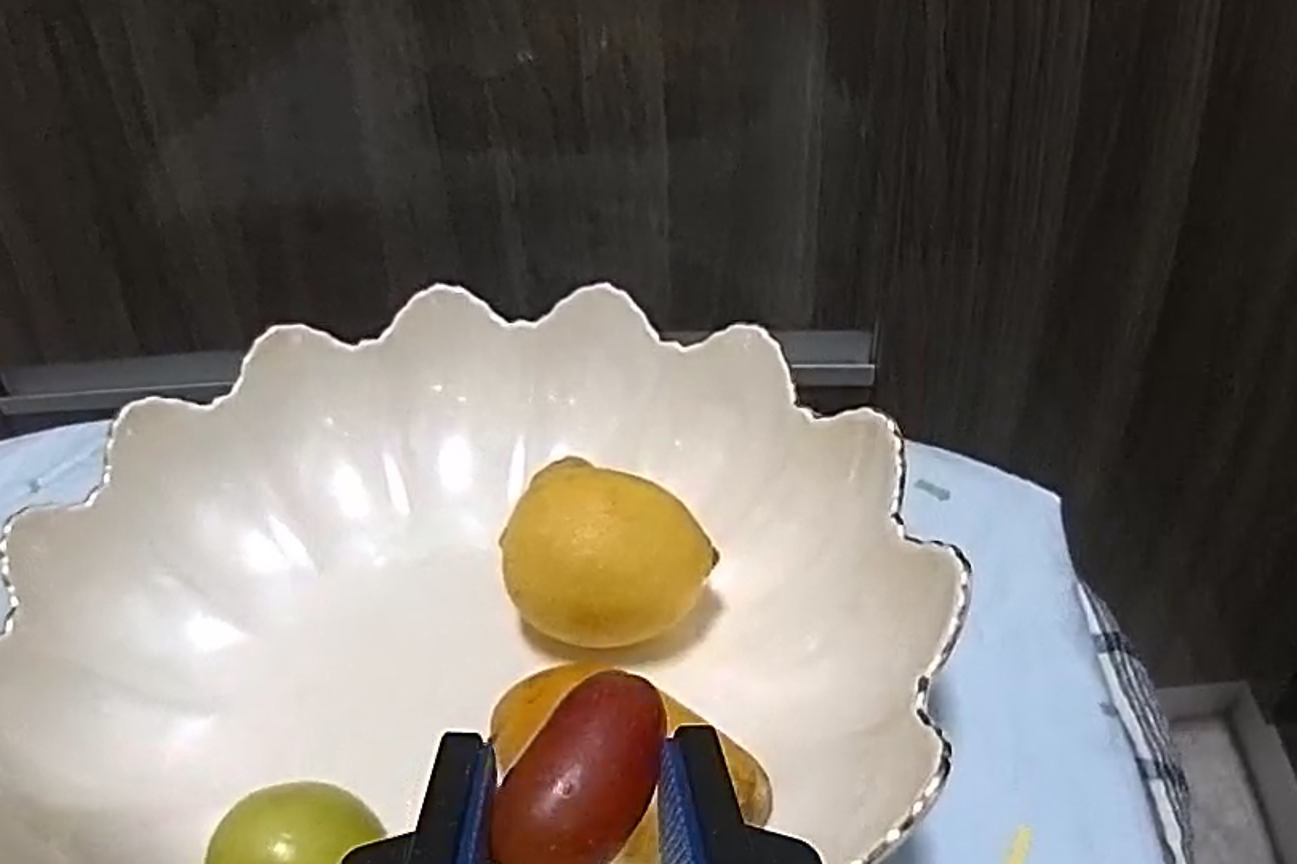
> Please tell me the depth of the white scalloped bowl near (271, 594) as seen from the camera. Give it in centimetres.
Approximately 33.7 cm.
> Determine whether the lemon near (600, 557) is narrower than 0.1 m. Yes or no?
yes
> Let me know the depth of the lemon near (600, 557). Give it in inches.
The camera is 11.1 in from the lemon near (600, 557).
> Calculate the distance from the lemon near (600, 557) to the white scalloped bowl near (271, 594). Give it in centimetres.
Roughly 12.9 cm.
